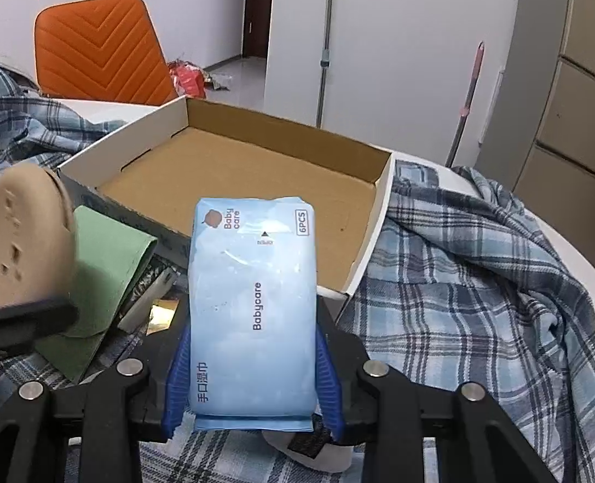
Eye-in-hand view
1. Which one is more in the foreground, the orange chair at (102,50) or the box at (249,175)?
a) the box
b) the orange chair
a
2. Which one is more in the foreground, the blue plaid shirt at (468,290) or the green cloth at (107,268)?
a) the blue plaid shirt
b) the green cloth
b
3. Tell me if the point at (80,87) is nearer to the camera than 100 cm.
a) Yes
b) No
a
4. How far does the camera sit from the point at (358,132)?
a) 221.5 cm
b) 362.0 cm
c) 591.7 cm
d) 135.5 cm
d
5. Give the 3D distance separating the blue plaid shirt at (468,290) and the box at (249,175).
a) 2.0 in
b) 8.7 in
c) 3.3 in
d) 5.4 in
b
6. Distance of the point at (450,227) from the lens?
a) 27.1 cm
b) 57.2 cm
a
